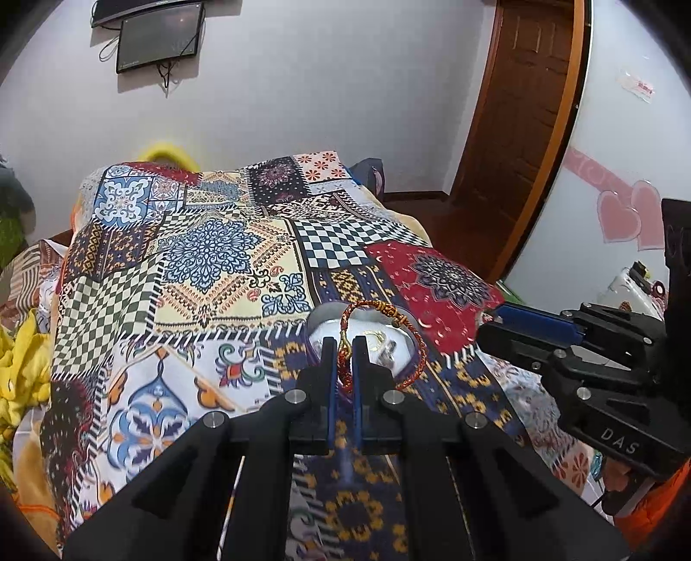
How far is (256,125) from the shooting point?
112.8 cm

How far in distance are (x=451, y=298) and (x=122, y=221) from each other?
22.99 inches

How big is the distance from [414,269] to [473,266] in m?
1.398

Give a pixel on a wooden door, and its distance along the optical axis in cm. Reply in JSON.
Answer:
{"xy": [514, 108], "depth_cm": 127.0}

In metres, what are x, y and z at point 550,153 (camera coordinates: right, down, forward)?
(0.824, -0.502, 0.743)

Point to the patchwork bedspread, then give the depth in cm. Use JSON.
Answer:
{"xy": [207, 259], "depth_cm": 28.3}

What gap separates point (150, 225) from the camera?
392 mm

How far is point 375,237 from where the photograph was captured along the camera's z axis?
406mm

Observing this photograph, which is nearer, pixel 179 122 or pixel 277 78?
pixel 179 122

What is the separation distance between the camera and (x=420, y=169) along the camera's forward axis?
1.849 m

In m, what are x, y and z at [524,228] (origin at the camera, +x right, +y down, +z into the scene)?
(0.789, -0.221, 0.971)

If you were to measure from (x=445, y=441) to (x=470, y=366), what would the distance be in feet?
0.624

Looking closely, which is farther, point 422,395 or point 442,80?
point 442,80

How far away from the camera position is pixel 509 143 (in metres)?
1.416

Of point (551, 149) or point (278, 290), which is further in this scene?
point (551, 149)

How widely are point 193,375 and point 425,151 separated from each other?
78.77 inches

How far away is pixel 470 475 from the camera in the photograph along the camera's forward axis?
5.0 centimetres

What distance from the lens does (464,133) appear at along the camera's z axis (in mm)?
1721

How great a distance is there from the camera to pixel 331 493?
13.9 cm
